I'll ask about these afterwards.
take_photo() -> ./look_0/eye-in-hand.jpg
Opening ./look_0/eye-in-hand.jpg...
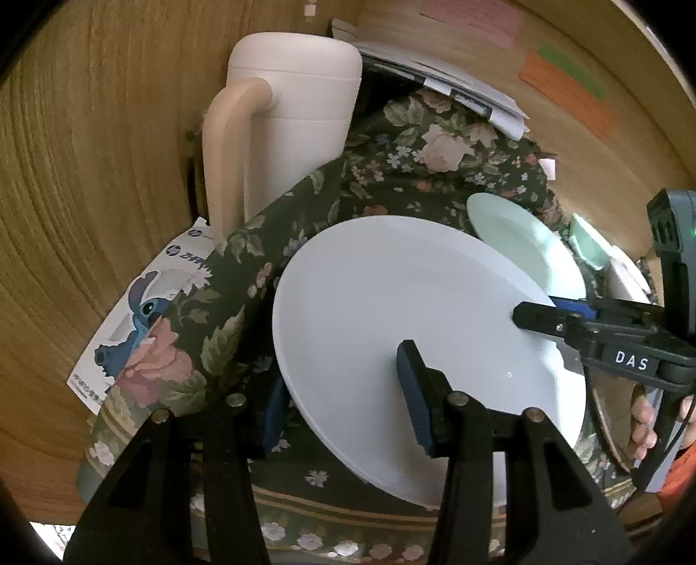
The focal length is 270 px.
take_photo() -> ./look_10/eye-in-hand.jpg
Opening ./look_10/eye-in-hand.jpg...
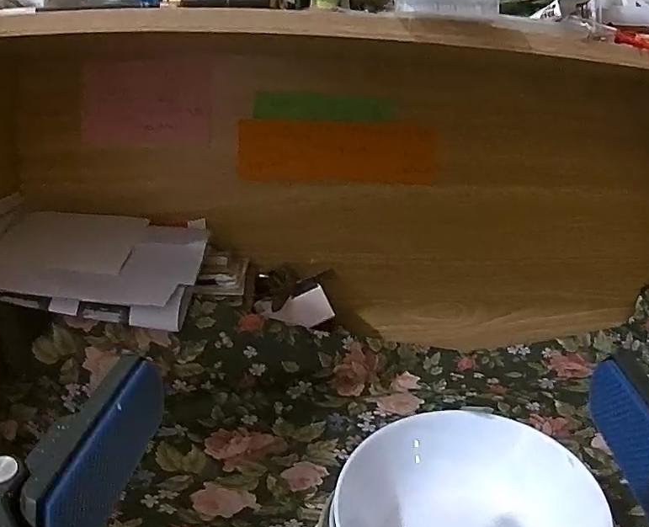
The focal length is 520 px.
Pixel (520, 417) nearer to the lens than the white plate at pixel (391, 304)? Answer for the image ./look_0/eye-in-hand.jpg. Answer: yes
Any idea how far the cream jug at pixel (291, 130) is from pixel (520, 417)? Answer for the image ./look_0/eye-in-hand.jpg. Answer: Going straight from the cream jug at pixel (291, 130) to pixel (520, 417) covers 6.4 inches.
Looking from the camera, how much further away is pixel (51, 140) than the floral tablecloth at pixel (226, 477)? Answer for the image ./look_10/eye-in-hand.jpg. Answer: Pixel (51, 140) is farther from the camera than the floral tablecloth at pixel (226, 477) by 4.6 inches.
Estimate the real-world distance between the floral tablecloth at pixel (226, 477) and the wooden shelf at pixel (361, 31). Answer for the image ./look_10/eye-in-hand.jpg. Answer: Straight-line distance, the floral tablecloth at pixel (226, 477) to the wooden shelf at pixel (361, 31): 13.4 inches.
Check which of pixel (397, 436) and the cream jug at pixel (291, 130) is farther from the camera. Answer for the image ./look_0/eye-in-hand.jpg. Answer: Measured from the camera, the farther of pixel (397, 436) and the cream jug at pixel (291, 130) is the cream jug at pixel (291, 130).
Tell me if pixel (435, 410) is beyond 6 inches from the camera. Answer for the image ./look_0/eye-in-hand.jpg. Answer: no
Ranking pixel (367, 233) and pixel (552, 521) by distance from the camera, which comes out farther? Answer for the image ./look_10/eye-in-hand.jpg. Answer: Between pixel (552, 521) and pixel (367, 233), the one that lies farther from the camera is pixel (367, 233).
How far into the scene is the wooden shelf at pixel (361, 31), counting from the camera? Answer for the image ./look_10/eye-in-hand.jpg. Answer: Measured from the camera, the wooden shelf at pixel (361, 31) is 11.3 inches away.
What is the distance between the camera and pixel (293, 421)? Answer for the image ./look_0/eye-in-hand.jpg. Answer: The camera sees pixel (293, 421) at a depth of 4.5 inches.
